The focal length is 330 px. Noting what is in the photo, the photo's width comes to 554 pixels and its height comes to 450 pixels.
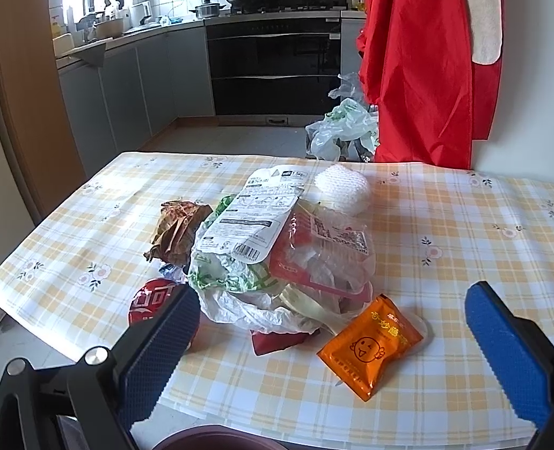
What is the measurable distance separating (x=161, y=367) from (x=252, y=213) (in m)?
0.35

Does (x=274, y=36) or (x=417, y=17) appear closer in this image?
(x=417, y=17)

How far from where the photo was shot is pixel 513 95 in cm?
52.9

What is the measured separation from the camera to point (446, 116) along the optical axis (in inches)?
23.21

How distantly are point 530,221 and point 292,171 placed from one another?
473 mm

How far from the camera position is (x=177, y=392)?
1.154 feet

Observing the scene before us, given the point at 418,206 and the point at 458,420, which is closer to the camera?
the point at 458,420

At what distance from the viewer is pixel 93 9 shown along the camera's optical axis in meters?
1.78

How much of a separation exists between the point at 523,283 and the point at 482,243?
0.11 metres

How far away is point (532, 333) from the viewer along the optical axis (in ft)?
0.23

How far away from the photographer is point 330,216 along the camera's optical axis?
435 mm

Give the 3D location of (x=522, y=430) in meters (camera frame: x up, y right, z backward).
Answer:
(-0.244, 0.255, -0.239)

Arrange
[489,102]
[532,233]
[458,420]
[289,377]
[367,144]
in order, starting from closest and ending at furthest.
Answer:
[458,420] → [289,377] → [532,233] → [489,102] → [367,144]

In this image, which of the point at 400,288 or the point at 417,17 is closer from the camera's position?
the point at 400,288

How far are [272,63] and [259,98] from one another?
274 millimetres

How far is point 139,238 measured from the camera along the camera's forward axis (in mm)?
590

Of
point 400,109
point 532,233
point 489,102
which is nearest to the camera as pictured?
point 532,233

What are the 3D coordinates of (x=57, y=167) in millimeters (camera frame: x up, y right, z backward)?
(224, -1008, -1242)

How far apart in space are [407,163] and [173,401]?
66.4cm

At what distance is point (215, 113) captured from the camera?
2.28 metres

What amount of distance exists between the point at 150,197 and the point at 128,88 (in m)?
1.44

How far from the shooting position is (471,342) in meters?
0.35

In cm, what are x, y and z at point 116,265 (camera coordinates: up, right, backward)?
(-7.5, -28.6, -53.6)
